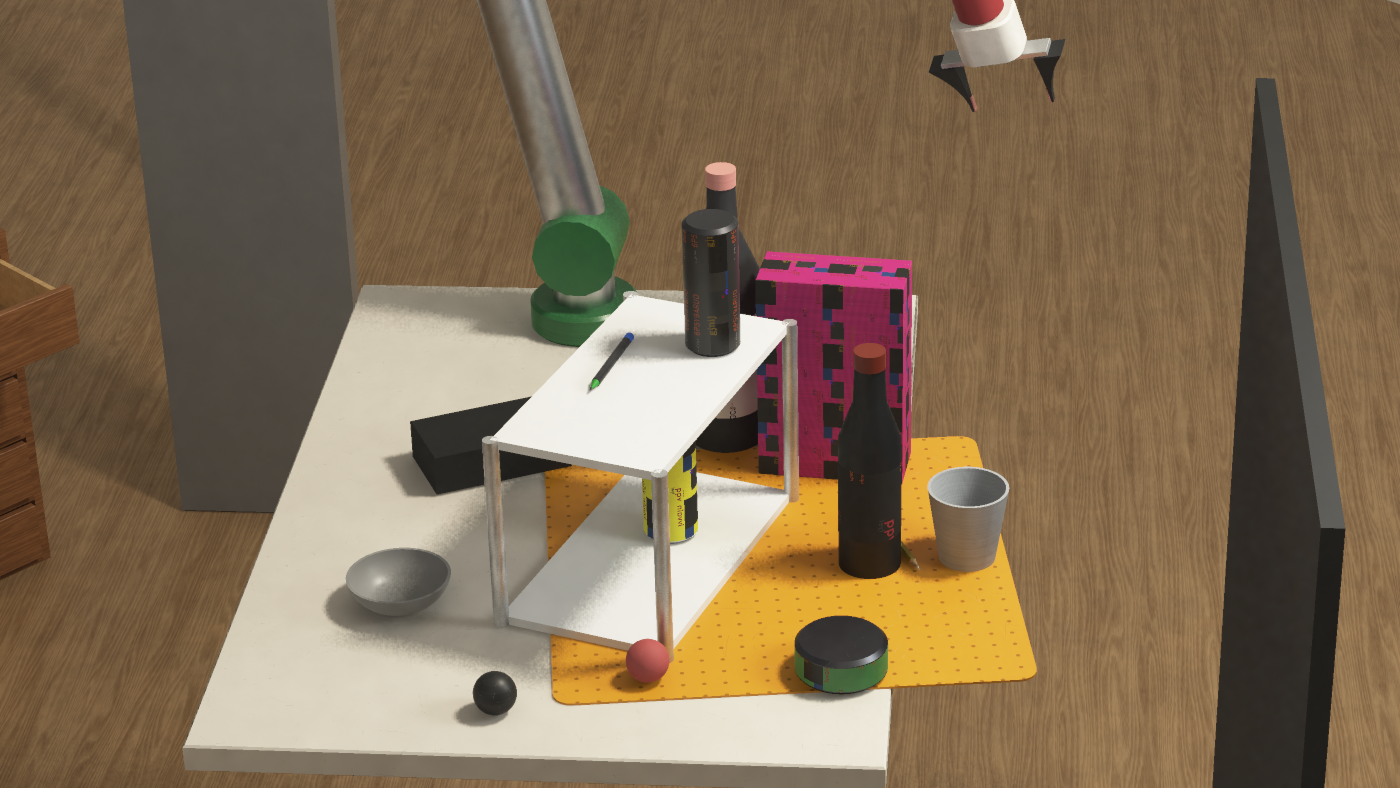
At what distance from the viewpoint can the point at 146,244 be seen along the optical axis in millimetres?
5872

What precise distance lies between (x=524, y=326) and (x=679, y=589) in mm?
590

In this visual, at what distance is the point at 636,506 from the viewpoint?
10.732 ft

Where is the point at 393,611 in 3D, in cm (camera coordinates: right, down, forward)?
(-28.6, 20.3, 309.9)

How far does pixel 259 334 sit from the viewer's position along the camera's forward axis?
192.62 inches

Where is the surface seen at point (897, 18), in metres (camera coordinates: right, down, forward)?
(0.399, -0.758, 6.698)

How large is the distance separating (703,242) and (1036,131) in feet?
10.510

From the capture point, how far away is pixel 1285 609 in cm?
303.8

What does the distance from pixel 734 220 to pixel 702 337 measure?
0.118 m

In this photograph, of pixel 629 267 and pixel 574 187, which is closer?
pixel 574 187

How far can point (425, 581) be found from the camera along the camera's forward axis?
3164mm

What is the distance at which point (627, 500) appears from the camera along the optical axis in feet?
10.767

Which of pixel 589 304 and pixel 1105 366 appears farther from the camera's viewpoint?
pixel 1105 366

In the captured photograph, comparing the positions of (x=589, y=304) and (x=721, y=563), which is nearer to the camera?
(x=721, y=563)

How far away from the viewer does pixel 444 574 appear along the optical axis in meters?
3.147

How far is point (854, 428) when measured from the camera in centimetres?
309.5

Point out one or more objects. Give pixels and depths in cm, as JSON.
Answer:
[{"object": "can", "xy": [711, 282], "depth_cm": 309.8}, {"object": "bowl", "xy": [398, 580], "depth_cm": 317.0}]

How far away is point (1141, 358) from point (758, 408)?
2212 mm
